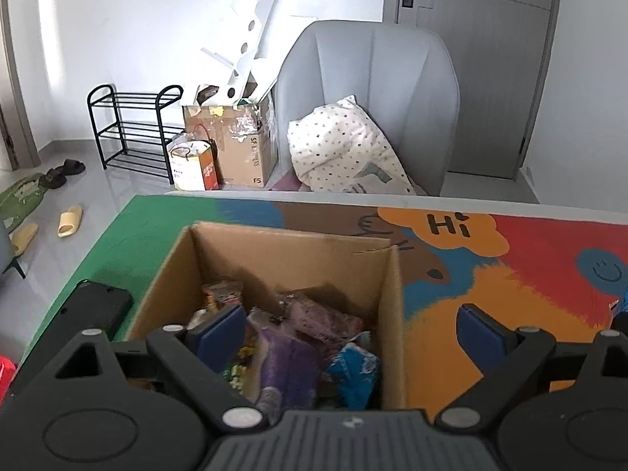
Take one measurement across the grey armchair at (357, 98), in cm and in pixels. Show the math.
True size ~ 46.0 cm
Edge pixels: (275, 84), (457, 117)
Size in pixels = sqrt((457 - 275)**2 + (117 - 84)**2) = 185 px
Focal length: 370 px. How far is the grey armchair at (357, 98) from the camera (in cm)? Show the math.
Depth = focal length * true size / size in pixels = 370 * 46.0 / 185 = 92.0 cm
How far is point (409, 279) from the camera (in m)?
0.37
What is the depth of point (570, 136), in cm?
142.9
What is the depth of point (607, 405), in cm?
5.3
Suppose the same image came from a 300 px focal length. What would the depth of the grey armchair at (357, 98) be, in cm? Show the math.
Depth = focal length * true size / size in pixels = 300 * 46.0 / 185 = 74.6 cm
